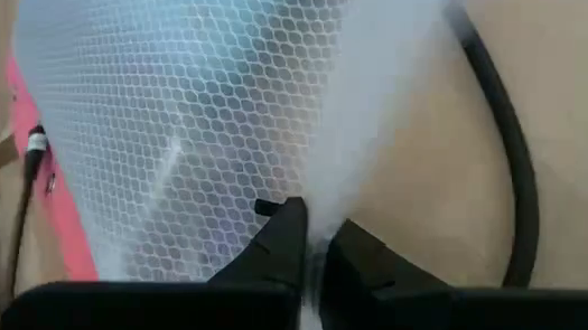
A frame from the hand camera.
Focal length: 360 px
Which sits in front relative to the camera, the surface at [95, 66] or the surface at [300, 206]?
The surface at [300, 206] sits closer.
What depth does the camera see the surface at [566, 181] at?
Maybe 9.6 centimeters.
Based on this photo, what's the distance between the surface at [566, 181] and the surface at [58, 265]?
Somewhere around 23.3 centimeters.
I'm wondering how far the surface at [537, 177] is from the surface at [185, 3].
approx 13.8 centimeters
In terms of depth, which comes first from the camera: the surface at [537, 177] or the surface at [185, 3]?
The surface at [537, 177], it seems.
